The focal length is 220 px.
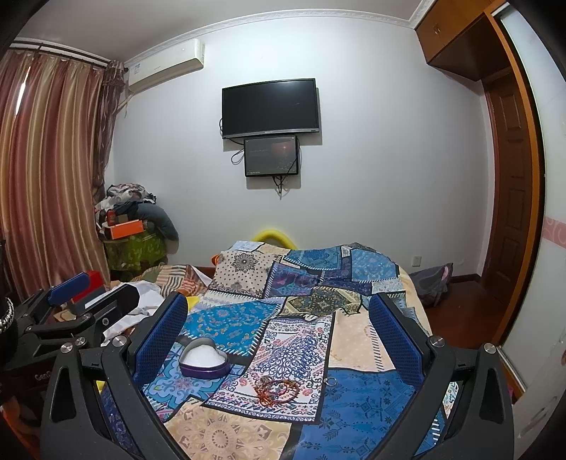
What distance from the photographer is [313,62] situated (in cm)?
133.2

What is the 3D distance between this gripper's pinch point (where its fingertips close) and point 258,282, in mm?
709

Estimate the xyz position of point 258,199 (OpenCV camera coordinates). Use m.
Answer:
(-0.139, -0.268, 1.693)

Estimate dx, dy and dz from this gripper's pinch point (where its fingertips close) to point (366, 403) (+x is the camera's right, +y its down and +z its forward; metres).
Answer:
(0.129, 0.208, 0.094)

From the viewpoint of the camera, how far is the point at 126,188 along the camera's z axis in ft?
5.104

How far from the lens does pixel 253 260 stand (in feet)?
2.880

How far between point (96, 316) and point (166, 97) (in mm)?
2196

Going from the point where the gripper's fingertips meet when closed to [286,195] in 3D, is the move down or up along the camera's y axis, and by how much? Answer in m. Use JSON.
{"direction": "up", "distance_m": 0.328}

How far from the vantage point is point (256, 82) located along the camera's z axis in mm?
1389

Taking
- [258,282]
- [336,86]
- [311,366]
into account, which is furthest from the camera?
[336,86]

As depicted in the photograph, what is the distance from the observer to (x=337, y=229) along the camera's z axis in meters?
1.657

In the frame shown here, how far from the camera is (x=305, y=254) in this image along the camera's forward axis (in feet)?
3.455

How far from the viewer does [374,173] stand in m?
1.495

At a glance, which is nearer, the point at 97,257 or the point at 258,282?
the point at 258,282

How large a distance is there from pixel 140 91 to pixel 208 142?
1.118 m

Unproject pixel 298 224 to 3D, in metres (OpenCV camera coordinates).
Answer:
(0.175, -0.075, 1.694)

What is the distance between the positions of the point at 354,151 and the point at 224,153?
3.342 ft

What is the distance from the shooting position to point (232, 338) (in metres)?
0.474

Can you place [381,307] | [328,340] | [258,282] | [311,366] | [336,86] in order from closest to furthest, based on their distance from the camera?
[381,307] → [311,366] → [328,340] → [258,282] → [336,86]

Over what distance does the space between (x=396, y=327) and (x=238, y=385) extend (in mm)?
326

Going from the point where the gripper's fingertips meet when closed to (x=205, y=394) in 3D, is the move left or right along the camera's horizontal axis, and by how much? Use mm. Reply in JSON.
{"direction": "left", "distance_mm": 128}

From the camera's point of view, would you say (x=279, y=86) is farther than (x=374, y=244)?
No

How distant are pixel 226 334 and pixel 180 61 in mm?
2072

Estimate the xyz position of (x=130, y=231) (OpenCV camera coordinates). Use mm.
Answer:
(-1132, -20, 1428)

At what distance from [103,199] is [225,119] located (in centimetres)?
150.4

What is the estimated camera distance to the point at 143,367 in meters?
0.063

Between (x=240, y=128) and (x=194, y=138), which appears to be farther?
(x=194, y=138)
